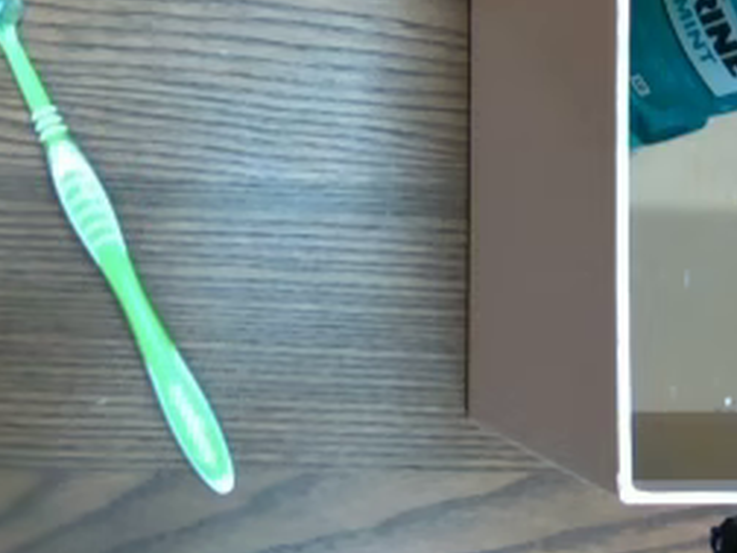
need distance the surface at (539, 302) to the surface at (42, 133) Roughly 0.151 m in a straight line.
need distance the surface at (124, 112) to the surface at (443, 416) Roughly 0.139 m in a straight line.
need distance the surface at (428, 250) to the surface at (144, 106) Roughly 0.101 m in a straight line.
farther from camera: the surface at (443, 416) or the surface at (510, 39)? The surface at (443, 416) sits farther back.
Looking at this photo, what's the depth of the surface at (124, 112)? It's roughly 0.286 m from the lens.
